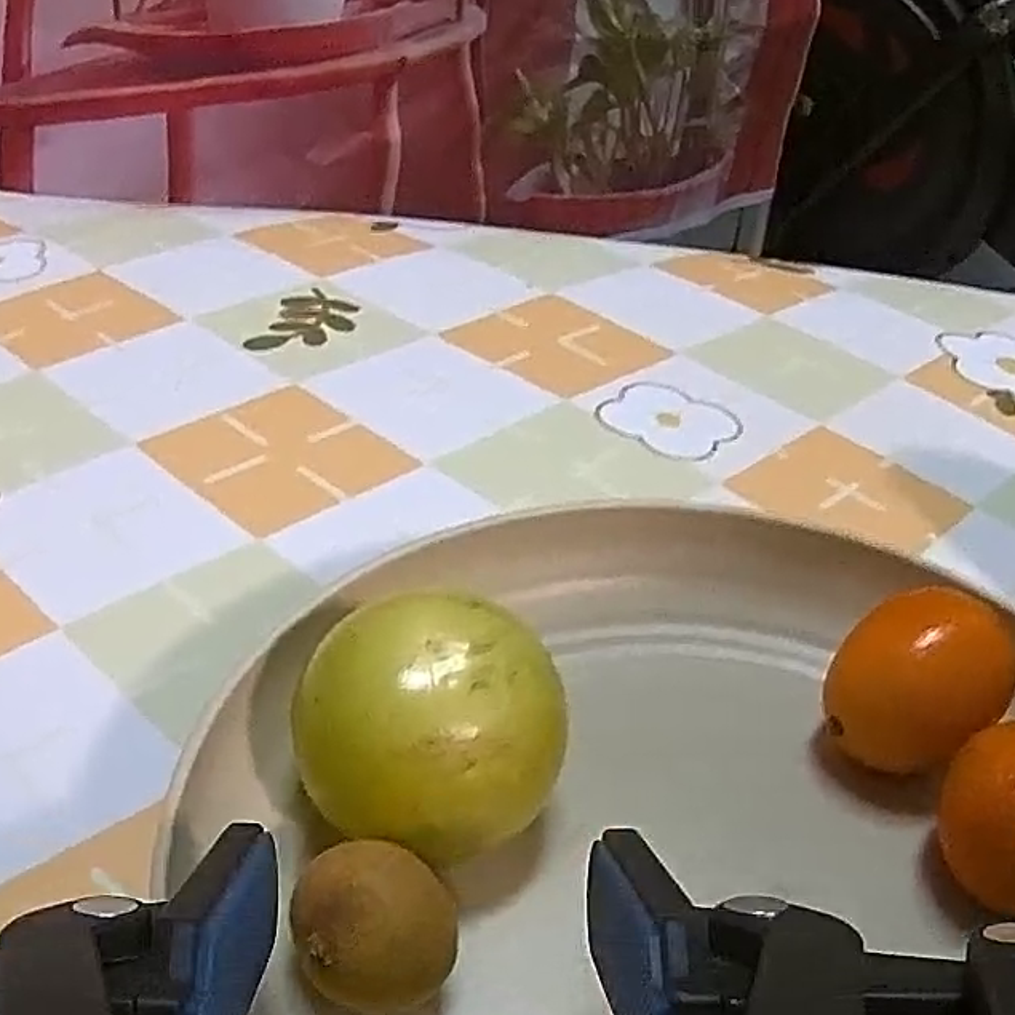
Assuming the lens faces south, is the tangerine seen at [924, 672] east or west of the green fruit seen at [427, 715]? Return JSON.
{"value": "west"}
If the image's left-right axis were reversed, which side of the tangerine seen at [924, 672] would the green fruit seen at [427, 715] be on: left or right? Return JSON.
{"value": "right"}
